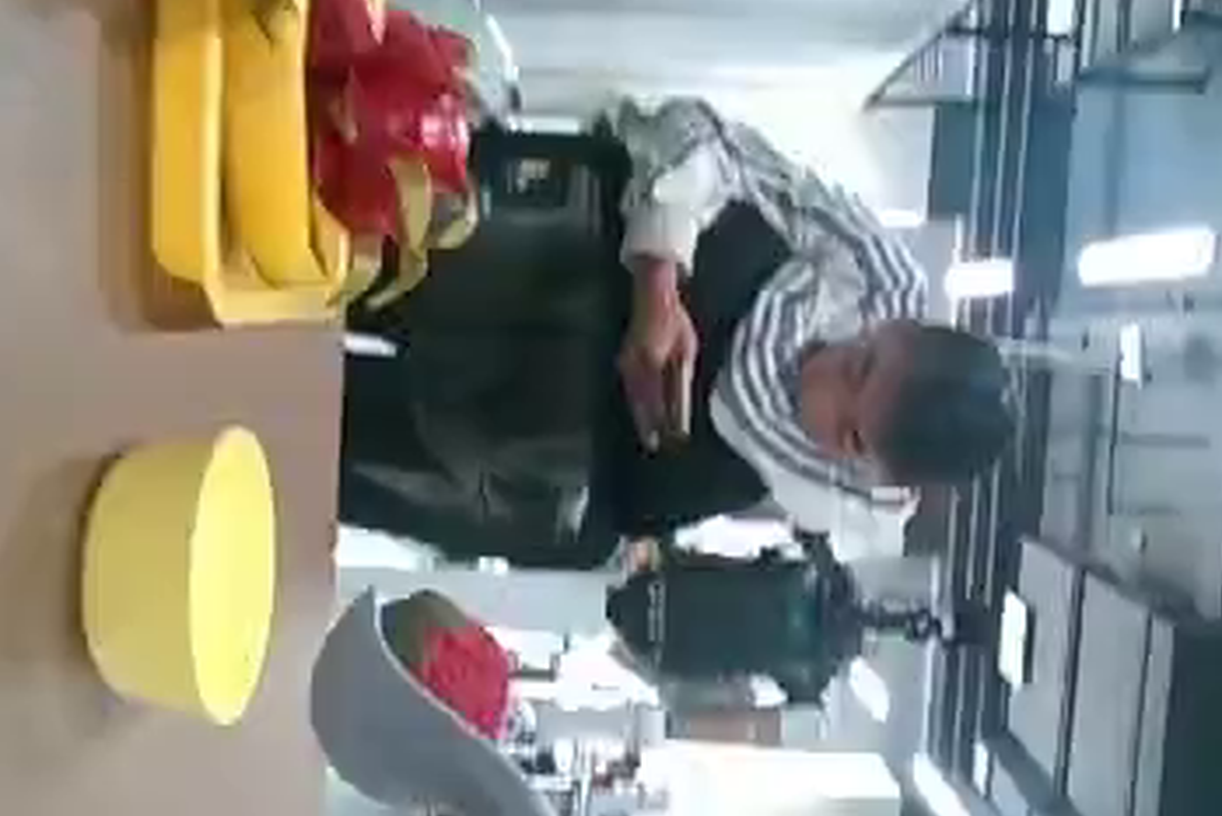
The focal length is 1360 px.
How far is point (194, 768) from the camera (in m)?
0.657
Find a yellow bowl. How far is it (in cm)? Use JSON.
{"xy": [180, 562], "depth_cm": 48.7}
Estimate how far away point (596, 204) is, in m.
1.538
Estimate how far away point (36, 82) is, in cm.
44.6
